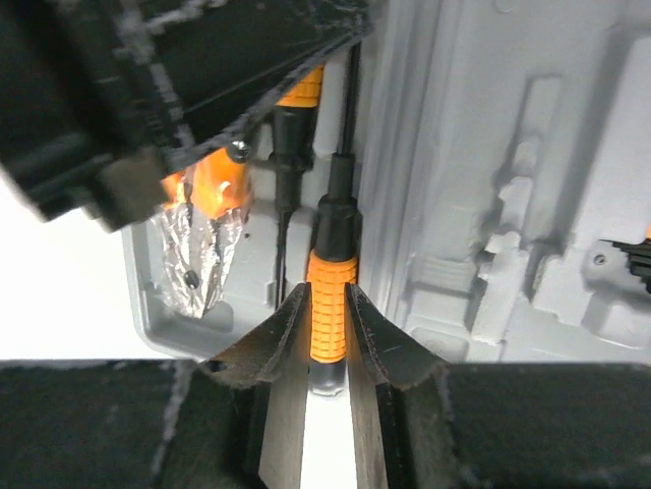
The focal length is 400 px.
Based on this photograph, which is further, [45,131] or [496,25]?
[496,25]

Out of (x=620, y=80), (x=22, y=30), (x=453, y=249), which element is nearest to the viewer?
(x=22, y=30)

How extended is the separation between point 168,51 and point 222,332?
15.9 centimetres

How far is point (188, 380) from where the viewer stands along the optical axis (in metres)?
0.033

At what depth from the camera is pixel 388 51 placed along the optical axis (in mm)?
139

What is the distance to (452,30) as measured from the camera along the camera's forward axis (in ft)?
0.433

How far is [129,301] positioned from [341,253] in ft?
0.471

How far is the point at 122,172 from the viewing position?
0.072m

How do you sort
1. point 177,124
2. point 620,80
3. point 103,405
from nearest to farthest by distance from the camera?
point 103,405 → point 177,124 → point 620,80

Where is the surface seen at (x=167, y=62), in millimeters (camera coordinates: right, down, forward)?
(-35, -37, 84)

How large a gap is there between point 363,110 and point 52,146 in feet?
0.358

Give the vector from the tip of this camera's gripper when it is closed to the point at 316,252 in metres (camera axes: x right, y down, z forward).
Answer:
(-0.006, -0.010, 0.017)

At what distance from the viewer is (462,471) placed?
0.029 meters

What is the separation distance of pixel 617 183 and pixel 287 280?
0.436 ft

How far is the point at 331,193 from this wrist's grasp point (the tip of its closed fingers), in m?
0.036

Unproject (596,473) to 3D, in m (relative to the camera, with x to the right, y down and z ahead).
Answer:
(0.019, 0.017, 0.028)

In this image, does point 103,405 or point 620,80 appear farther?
point 620,80

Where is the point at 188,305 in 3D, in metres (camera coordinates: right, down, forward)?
(-0.075, 0.036, 0.204)

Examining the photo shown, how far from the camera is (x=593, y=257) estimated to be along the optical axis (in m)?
0.143

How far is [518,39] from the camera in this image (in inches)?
5.22

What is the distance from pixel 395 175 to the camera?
0.151 meters

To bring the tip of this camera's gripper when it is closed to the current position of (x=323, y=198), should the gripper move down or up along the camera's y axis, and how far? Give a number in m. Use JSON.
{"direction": "up", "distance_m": 0.033}

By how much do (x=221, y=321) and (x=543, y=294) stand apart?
15.5 centimetres

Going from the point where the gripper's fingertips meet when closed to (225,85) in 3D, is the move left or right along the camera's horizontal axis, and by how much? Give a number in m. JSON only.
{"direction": "left", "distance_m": 0.025}

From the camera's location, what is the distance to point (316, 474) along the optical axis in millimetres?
239

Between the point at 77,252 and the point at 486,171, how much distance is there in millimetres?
224
